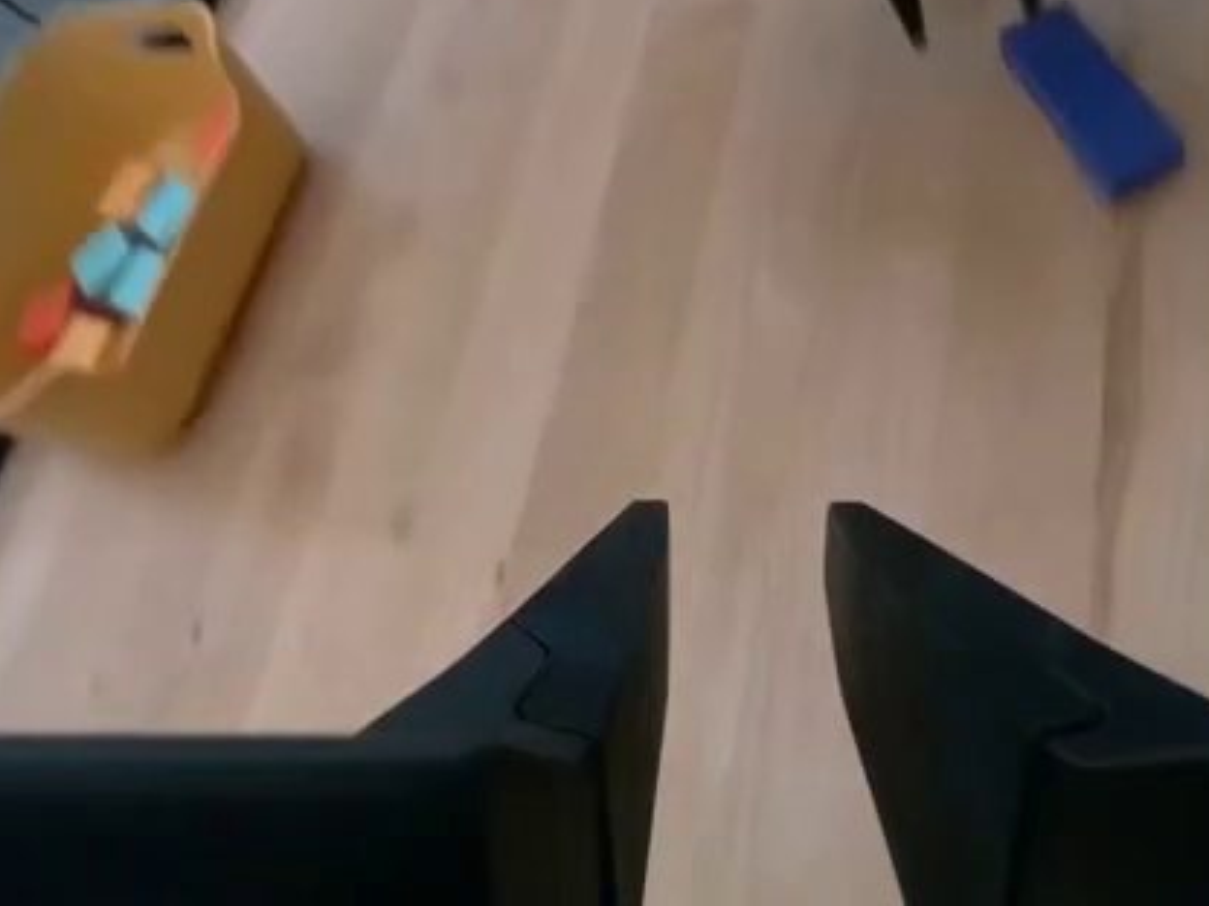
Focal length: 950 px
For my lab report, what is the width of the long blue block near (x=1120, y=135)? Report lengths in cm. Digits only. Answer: 2.7
